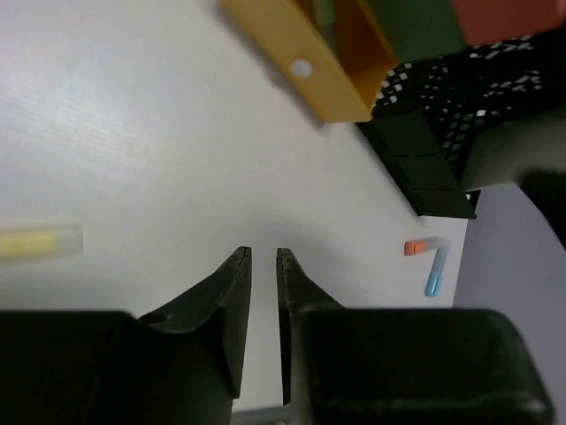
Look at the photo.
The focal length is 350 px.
Query: Length of the straight line joining the surface at x=440, y=305 and the surface at x=425, y=293? (in centimeters)
Result: 9.7cm
Query: Length of the straight line joining the surface at x=528, y=296 and the surface at x=101, y=42? (in centimeters)
Result: 83.7cm
Query: Length of the straight line joining the surface at x=47, y=179 and the surface at x=200, y=194? (in centimeters)
Result: 12.2cm
Query: What is the range offset of the surface at x=528, y=296 behind the surface at x=47, y=179? (in centimeters)
Result: 46.1cm
Query: Need to know if the surface at x=101, y=42 is further from the camera than the surface at x=440, y=305. (yes/no)
Result: no
Query: Say whether the surface at x=200, y=194 is located less than 20cm from the camera that shot this. (yes/no)
Result: no
